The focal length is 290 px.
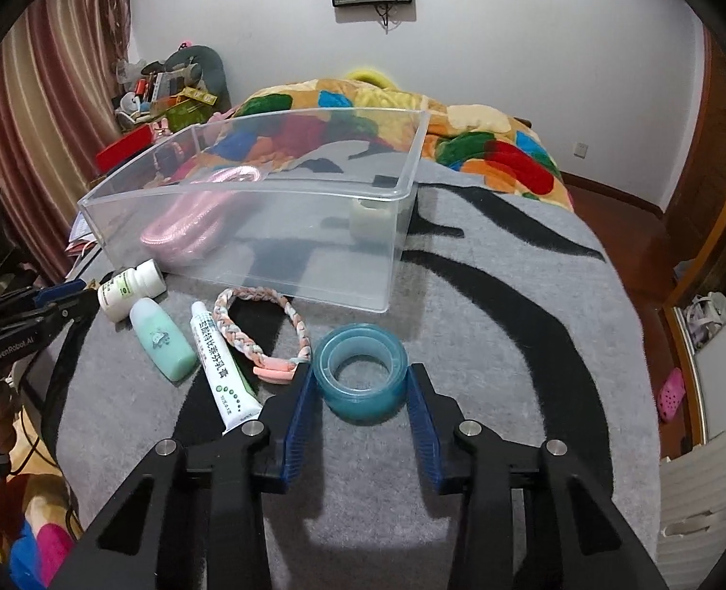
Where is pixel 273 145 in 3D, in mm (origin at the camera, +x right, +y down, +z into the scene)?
(-87, -148, 256)

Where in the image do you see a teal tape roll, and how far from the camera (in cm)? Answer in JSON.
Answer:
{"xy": [360, 373], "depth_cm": 13.2}

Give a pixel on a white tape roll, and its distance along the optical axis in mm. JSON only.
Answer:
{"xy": [371, 220], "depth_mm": 114}

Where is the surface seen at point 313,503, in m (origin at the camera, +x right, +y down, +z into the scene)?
(-0.019, 0.081, 0.092)

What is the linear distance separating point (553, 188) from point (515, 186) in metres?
0.09

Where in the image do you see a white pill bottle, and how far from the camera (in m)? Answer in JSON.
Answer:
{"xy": [130, 289], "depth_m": 0.150}

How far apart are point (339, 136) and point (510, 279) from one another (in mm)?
185

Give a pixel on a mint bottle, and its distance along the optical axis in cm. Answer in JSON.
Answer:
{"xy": [163, 342], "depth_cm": 13.2}

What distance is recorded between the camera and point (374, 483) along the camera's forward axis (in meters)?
0.10

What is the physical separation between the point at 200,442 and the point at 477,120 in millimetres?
815

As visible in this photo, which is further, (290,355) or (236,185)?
(290,355)

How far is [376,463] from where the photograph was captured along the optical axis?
0.10m

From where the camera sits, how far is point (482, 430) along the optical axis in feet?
0.24

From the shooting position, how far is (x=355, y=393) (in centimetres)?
11.0

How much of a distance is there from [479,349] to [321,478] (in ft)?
0.31

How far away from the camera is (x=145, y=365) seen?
5.30 inches

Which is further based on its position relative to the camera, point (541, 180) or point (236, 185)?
point (541, 180)

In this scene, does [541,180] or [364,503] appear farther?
[541,180]

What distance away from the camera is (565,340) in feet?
0.43

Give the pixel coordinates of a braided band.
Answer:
[264, 332]

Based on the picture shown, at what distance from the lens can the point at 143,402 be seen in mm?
119

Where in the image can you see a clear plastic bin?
[278,251]

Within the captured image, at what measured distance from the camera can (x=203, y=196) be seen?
12.2 centimetres
